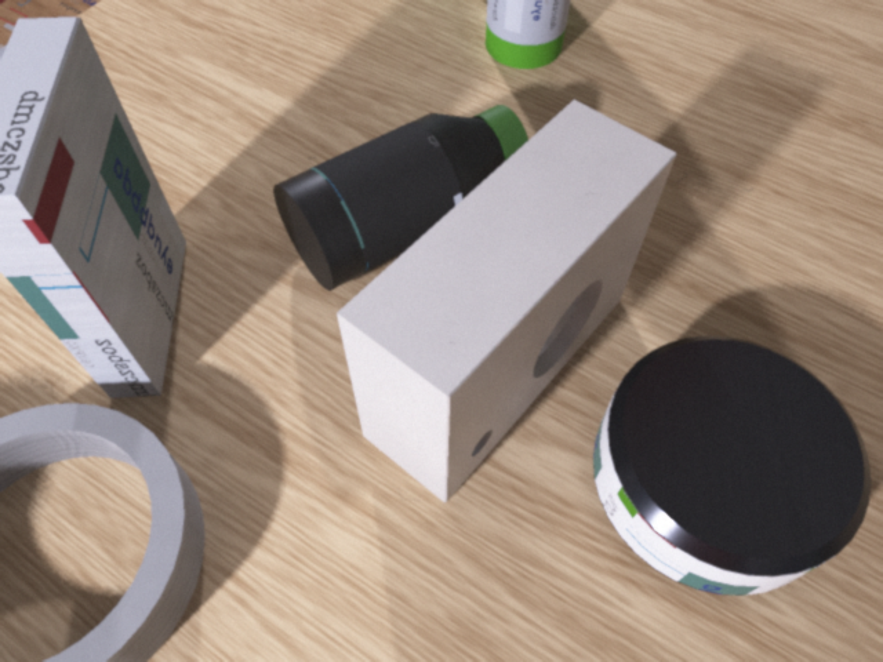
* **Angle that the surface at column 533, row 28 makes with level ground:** 90 degrees
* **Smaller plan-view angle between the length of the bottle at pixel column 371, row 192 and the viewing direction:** 55 degrees
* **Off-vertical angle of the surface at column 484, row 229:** 90 degrees
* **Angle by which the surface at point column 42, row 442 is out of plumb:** 0 degrees
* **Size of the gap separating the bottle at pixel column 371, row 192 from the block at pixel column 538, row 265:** 3 centimetres
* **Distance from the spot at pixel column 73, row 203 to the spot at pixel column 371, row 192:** 11 centimetres
